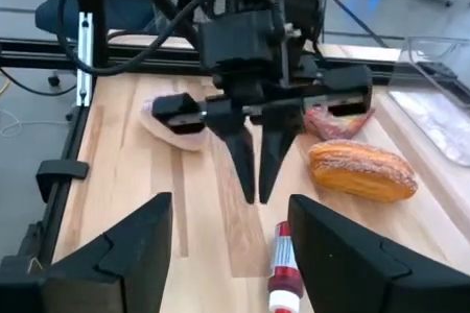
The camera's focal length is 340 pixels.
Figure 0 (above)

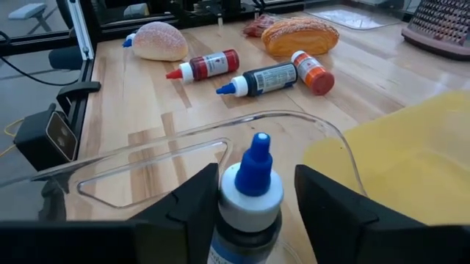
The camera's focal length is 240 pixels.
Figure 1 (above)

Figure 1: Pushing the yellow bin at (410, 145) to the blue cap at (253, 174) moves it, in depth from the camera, closer
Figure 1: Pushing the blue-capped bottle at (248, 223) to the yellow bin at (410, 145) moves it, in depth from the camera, farther
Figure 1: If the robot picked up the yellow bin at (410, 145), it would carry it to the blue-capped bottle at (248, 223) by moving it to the left in the frame.
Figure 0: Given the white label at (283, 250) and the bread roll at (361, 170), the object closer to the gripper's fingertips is the white label.
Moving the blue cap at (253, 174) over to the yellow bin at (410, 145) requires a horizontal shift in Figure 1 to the right.
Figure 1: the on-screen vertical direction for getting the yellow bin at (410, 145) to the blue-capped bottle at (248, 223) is down
